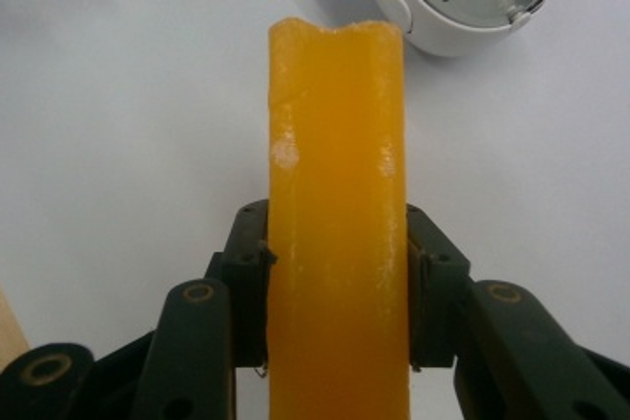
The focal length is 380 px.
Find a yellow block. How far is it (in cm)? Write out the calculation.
Position in the image: (338, 329)
Endpoints: (270, 219), (405, 219)
Apparent span = 405 - 270 = 135 px
True span ≈ 2.8 cm
Distance from the camera = focal length × true span / apparent span = 380 × 2.8 / 135 = 7.9 cm
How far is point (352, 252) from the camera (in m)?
0.078
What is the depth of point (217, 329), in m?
0.061
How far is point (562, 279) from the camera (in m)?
0.201
